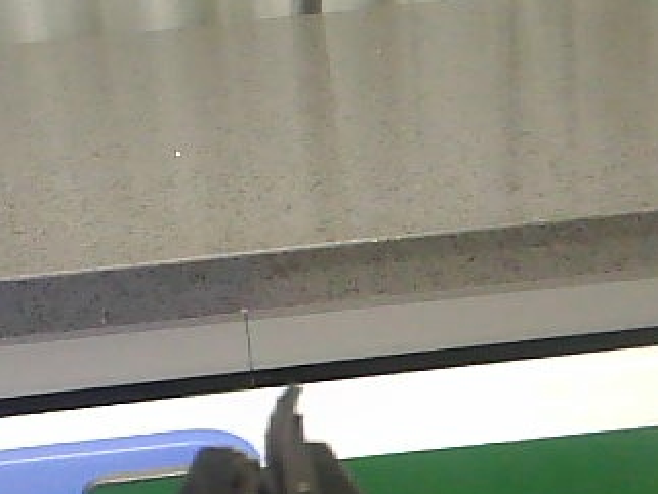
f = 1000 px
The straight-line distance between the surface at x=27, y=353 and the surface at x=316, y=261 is 7.3 in.
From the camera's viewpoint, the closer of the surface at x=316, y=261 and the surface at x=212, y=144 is the surface at x=316, y=261.
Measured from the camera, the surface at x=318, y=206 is 25.7 in away.
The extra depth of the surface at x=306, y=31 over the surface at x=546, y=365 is 19.0 in.
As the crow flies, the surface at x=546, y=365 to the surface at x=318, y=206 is 6.9 in.
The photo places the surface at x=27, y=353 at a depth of 23.8 in.
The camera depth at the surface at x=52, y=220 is 25.7 in.
